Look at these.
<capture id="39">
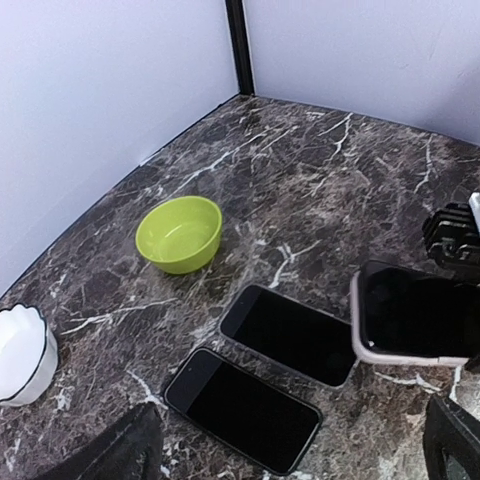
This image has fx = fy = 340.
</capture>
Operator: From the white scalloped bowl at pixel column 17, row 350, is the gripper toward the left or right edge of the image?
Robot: right
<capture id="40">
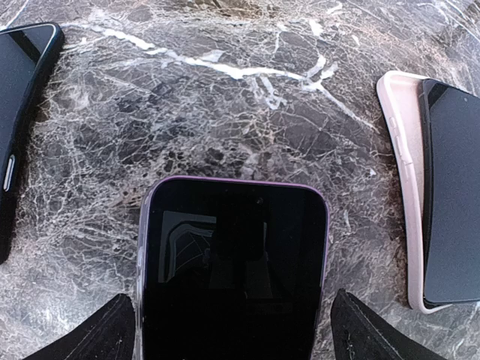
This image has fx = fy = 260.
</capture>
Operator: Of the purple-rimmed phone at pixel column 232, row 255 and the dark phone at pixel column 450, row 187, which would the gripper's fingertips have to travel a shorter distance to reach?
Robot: the purple-rimmed phone
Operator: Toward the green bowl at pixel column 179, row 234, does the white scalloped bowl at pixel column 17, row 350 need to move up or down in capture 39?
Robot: up
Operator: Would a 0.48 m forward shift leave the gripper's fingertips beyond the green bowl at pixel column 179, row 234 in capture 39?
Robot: yep
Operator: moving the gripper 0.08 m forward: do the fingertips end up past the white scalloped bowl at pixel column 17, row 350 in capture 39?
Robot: nope
